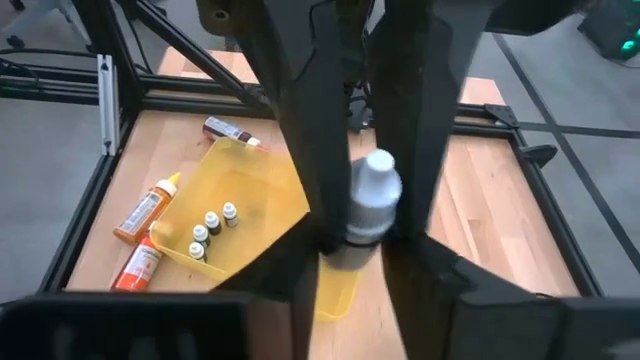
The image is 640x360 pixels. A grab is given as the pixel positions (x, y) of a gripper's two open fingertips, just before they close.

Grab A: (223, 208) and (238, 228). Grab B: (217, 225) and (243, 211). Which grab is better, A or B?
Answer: A

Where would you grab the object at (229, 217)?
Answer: [[216, 212], [247, 213]]

